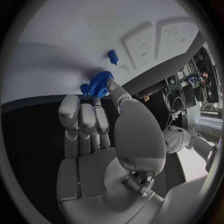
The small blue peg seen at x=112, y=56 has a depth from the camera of 8.6cm.
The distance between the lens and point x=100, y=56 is 9.0cm.
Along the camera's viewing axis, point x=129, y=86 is 34.1cm out.
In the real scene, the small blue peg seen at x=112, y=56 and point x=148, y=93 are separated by 142.9cm, point to point.
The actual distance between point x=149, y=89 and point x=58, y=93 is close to 146.3cm.
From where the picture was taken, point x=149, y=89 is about 115.6cm away.
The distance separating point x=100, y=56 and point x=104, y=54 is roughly 0.7cm.
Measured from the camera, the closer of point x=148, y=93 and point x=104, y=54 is point x=104, y=54.
